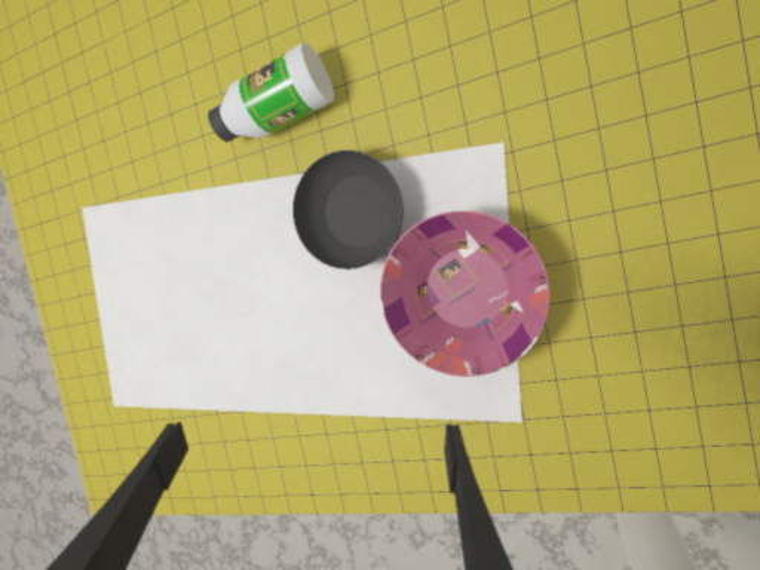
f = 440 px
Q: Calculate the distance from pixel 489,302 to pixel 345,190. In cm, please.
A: 15.5 cm
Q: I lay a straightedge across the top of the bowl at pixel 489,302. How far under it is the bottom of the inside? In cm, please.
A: 3.8 cm
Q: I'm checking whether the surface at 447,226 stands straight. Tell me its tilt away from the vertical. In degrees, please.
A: 37 deg
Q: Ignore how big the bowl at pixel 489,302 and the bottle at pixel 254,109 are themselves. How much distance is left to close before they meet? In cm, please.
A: 12.8 cm
